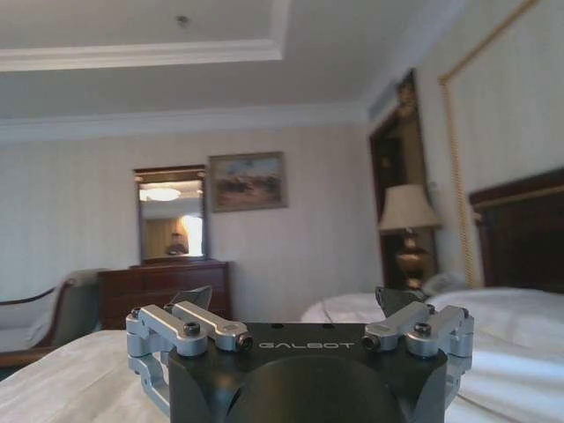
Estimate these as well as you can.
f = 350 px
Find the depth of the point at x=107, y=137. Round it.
3.6 m
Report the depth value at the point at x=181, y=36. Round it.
2.6 m
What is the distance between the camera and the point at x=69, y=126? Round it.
3.5 m
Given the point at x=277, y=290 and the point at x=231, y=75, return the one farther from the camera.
the point at x=277, y=290
